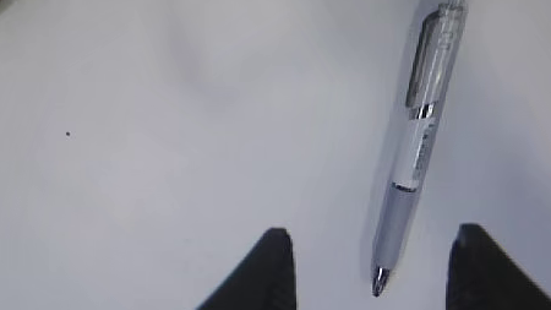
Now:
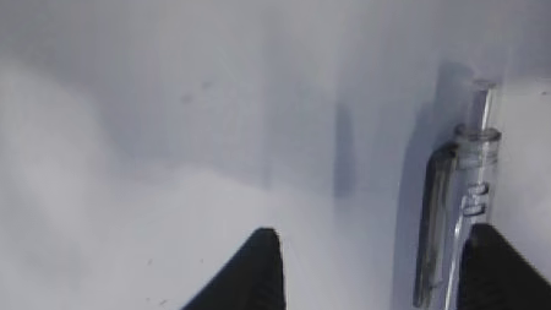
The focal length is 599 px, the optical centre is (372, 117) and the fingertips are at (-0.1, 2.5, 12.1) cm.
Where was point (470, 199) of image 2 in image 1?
[443, 40]
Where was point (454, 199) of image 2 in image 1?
[434, 39]
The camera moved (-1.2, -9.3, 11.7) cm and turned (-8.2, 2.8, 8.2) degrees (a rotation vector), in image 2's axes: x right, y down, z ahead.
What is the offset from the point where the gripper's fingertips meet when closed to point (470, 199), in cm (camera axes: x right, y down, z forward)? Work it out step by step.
Same point in image 1: (443, 40)
Lens distortion: small
With the camera's turn undone = (443, 40) rotated by (8.2, -2.8, -8.2) degrees = (397, -56)
Shift in y = -56 − 199 = -255 px
Pixels from centre = -56 − 117 = -173 px
Depth = (focal length × move down − pixels from centre × move ahead) / shift = (599 × (-9.3) − (-173) × 11.7) / (-255) = (-5570.7 − (-2024.1)) / (-255) = -3546.6 / (-255) = 13.9 cm
Right of the camera = (x − centre x) × depth / focal length = (470 − 372) × 13.9 / 599 = 2.3 cm
Down from the camera = (y − centre y) × depth / focal length = (199 − 117) × 13.9 / 599 = 1.9 cm
From the fingertips = (right, down, depth) − fingertips = (2.3, 1.9, 13.9) − (-0.1, 2.5, 12.1) = (2.4, -0.6, 1.8) cm
Between the fingers? no
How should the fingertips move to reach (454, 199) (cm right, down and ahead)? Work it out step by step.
Same point in image 1: (434, 39)
Lens distortion: small
With the camera's turn undone = (434, 39) rotated by (8.2, -2.8, -8.2) degrees = (388, -56)
Shift in y = -56 − 199 = -255 px
Pixels from centre = -56 − 117 = -173 px
Depth = (focal length × move down − pixels from centre × move ahead) / shift = (599 × (-9.3) − (-173) × 11.7) / (-255) = (-5570.7 − (-2024.1)) / (-255) = -3546.6 / (-255) = 13.9 cm
Right of the camera = (x − centre x) × depth / focal length = (454 − 372) × 13.9 / 599 = 1.9 cm
Down from the camera = (y − centre y) × depth / focal length = (199 − 117) × 13.9 / 599 = 1.9 cm
From the fingertips = (right, down, depth) − fingertips = (1.9, 1.9, 13.9) − (-0.1, 2.5, 12.1) = (2.0, -0.6, 1.8) cm
Between the fingers? no
